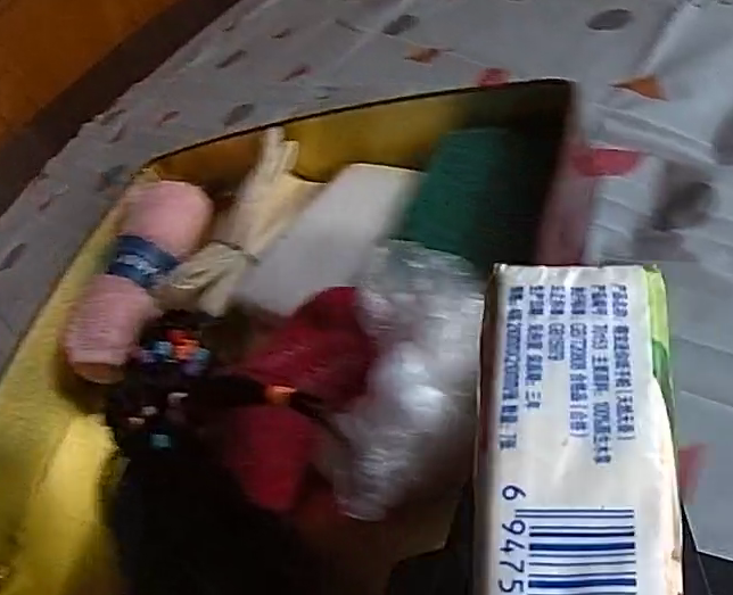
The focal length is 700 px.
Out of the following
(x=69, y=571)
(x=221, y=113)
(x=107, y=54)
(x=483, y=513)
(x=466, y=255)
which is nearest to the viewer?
(x=483, y=513)

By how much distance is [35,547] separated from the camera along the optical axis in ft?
1.036

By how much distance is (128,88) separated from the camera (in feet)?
2.461

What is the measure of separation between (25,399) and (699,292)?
0.332 m

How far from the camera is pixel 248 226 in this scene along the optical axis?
0.344 meters

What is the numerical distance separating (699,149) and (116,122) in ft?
1.855

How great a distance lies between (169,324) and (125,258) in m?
0.071

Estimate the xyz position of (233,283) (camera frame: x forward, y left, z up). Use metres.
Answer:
(0.332, 0.064, 0.007)

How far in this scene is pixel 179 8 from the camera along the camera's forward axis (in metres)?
0.916

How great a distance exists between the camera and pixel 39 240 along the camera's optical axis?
0.566 meters

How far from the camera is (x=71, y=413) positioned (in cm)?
36.8

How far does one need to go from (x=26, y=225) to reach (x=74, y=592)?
420 millimetres

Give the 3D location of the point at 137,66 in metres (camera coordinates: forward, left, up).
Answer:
(0.797, 0.294, 0.274)

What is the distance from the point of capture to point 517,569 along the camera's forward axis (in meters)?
0.079

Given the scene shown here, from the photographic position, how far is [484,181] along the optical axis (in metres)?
0.287

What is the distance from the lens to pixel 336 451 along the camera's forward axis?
21.6 cm

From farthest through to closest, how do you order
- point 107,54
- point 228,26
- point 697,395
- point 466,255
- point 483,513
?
point 107,54 → point 228,26 → point 466,255 → point 697,395 → point 483,513

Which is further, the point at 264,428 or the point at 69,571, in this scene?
the point at 69,571

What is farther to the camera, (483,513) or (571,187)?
(571,187)

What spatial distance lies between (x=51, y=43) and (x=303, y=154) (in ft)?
2.500

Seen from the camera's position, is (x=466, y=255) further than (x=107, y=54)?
No

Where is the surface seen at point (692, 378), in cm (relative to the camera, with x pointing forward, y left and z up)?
(22.2, -11.1, -2.8)
